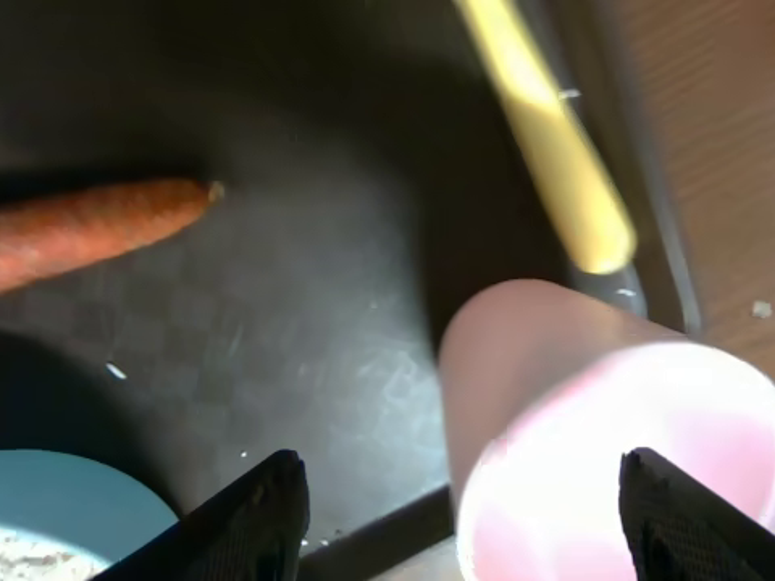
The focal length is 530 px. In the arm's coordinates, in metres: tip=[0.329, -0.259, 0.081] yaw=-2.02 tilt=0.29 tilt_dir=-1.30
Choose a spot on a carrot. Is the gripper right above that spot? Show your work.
Carrot: pixel (12, 244)
Where the gripper would land: (453, 476)
Offset right in the image ≈ -0.101 m
Offset up in the image ≈ 0.033 m
Image right, in the arm's axes = (cos(yaw), sin(yaw)) = (cos(-2.02), sin(-2.02)) = (-0.434, -0.901)
Image up, in the arm's axes = (-sin(yaw), cos(yaw)) = (0.901, -0.434)
Move = offset right × image right + offset up × image up = -0.101 × (-0.434, -0.901) + 0.033 × (0.901, -0.434) = (0.074, 0.077) m
Goal = tip + move = (0.329, -0.259) + (0.074, 0.077) = (0.403, -0.182) m
Length of the move = √(0.074² + 0.077²) = 0.107 m
Lined up (within 0.02 m)? 0.107 ≥ 0.02, so no
